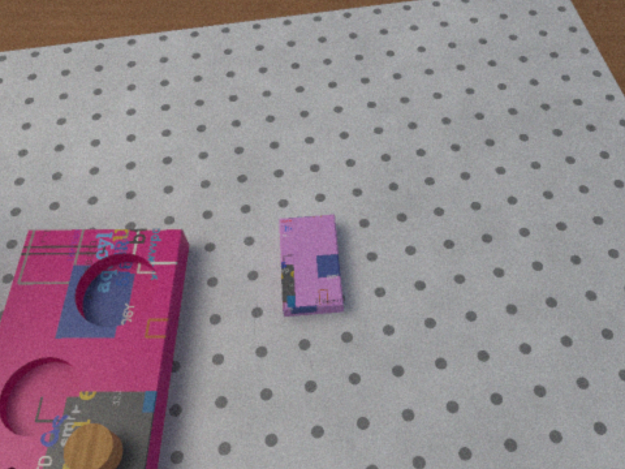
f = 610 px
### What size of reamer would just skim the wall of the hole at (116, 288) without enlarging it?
42mm.

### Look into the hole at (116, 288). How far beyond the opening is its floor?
10mm.

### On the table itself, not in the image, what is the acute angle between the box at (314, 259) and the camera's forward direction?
1°.

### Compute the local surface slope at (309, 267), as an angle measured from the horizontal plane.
0°.

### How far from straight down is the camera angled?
31°.

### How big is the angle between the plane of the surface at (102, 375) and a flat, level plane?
0°.

